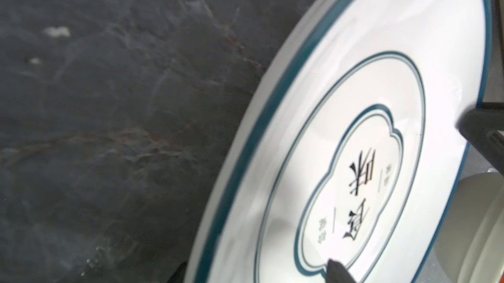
1. Give me the side offset to the top plate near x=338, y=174, measured from the fingertips. Give it in cm.
right 3.5 centimeters
2. distance camera the top plate
Give it in cm.
12.5 centimeters
